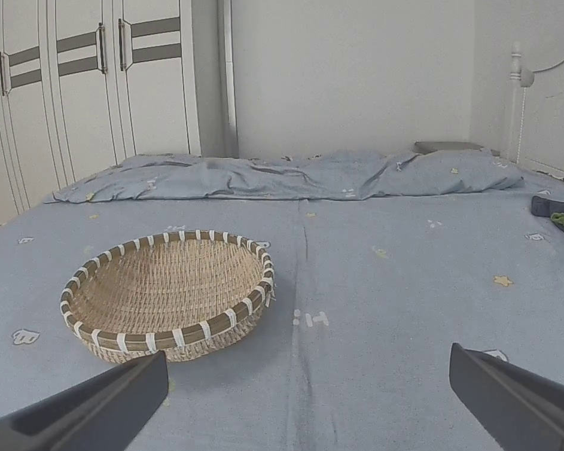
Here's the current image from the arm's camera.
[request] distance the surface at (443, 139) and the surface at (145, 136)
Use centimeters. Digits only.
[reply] 176.1
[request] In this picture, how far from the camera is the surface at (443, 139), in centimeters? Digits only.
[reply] 181.0
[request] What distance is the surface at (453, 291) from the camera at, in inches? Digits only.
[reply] 17.2
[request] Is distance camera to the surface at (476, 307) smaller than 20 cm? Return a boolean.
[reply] False
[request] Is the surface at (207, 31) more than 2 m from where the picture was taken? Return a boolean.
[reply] False
